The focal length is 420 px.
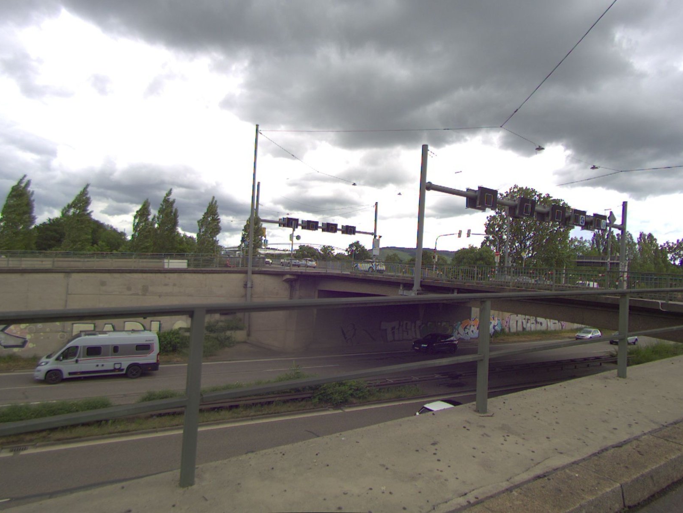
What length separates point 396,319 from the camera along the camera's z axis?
1731 inches

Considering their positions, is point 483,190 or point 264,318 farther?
point 264,318

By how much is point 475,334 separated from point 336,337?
2030 centimetres

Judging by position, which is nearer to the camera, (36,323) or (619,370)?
(36,323)

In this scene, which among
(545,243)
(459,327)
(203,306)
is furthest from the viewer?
(545,243)

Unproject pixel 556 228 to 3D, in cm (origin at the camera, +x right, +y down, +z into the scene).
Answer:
(3999, -490, 8053)

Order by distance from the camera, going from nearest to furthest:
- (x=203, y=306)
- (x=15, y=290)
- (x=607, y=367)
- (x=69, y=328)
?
(x=15, y=290)
(x=69, y=328)
(x=203, y=306)
(x=607, y=367)

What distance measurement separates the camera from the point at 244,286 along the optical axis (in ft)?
115

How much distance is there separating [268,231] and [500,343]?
3028 centimetres

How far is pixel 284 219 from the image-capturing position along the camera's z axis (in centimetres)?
5587

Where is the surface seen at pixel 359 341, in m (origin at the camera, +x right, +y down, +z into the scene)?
(1.70, 7.95, 40.97)

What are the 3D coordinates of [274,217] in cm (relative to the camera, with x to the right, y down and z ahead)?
(-890, -495, 5508)

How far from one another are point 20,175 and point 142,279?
1586 centimetres

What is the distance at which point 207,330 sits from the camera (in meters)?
33.2

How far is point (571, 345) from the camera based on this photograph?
154 feet

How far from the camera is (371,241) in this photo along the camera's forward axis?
63.9m

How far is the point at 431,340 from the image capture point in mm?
39347

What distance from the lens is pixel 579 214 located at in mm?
34592

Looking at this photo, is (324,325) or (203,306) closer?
(203,306)

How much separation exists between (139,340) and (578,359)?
110ft

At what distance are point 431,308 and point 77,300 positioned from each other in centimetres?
3387

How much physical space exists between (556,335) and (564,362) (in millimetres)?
22177

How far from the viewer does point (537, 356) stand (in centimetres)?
3900
